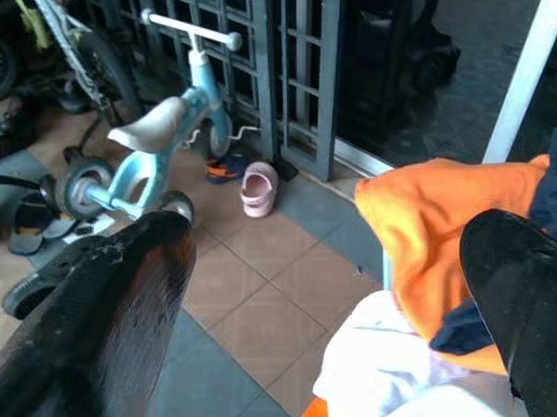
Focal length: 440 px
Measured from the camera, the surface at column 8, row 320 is 41.0 inches away.
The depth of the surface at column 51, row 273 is 40.3 inches.
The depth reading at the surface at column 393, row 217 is 12.7 inches.
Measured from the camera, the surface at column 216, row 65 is 54.2 inches away.
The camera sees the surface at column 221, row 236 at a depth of 47.0 inches.
